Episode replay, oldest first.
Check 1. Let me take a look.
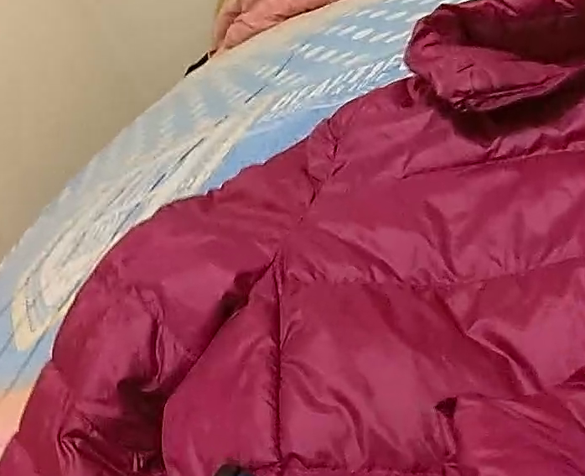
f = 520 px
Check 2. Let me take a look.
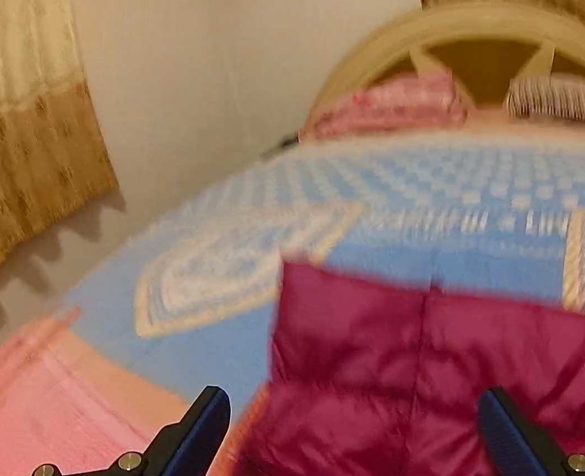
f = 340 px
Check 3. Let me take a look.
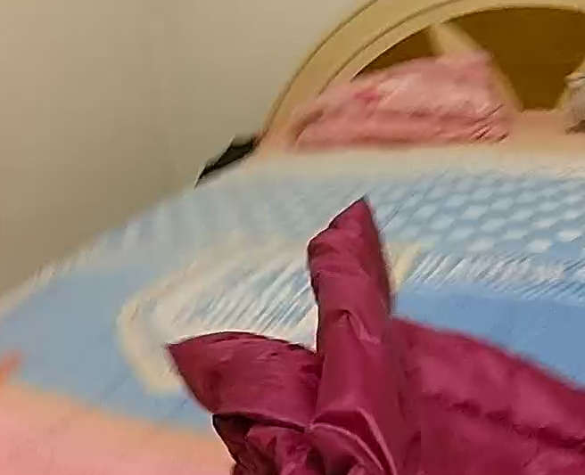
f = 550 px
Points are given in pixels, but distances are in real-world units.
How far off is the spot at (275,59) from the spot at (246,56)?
The estimated distance from the spot at (275,59) to the spot at (246,56) is 0.1 m.

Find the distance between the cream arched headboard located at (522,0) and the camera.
In camera coordinates, the cream arched headboard located at (522,0) has a depth of 1.4 m.

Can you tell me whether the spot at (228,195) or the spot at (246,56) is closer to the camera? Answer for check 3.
When the spot at (228,195) and the spot at (246,56) are compared by distance to the camera, the closer is the spot at (228,195).

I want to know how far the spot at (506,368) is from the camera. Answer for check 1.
The spot at (506,368) has a depth from the camera of 0.1 m.

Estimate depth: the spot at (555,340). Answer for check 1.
From where the picture was taken, the spot at (555,340) is about 0.1 m away.

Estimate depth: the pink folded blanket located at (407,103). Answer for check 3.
The distance between the lens and the pink folded blanket located at (407,103) is 1.3 m.

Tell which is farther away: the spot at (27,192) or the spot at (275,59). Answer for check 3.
When the spot at (27,192) and the spot at (275,59) are compared by camera distance, the farther is the spot at (275,59).

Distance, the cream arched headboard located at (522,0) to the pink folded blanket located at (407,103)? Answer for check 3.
The distance of the cream arched headboard located at (522,0) from the pink folded blanket located at (407,103) is about 0.6 m.

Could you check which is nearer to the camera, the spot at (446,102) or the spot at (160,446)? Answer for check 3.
Of the spot at (160,446) and the spot at (446,102), the one nearer the lens is the spot at (160,446).

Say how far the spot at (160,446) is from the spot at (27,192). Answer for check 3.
Taking depth into account, the spot at (160,446) and the spot at (27,192) are 1.4 m apart.

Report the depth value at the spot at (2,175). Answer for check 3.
The spot at (2,175) appears at a camera distance of 1.5 m.

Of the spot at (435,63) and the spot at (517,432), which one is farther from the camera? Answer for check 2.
Comparing how far the spot at (517,432) and the spot at (435,63) are from the camera, the farther is the spot at (435,63).

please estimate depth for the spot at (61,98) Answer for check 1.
Measured from the camera, the spot at (61,98) is 1.7 m away.

